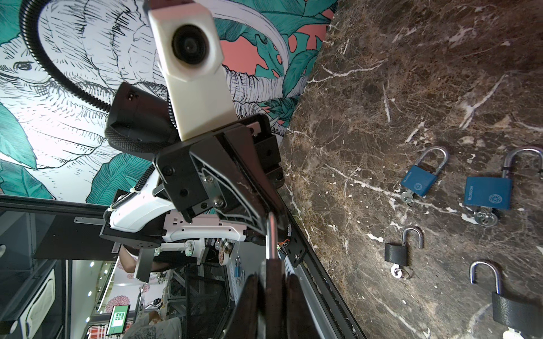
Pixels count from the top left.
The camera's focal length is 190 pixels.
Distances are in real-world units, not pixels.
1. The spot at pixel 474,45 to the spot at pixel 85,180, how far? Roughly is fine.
99 cm.
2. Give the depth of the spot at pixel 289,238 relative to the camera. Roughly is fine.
56 cm.
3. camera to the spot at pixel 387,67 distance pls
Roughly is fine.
39 cm.
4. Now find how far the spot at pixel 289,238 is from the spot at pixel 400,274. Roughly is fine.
30 cm.
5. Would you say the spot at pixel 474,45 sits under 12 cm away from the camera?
No.
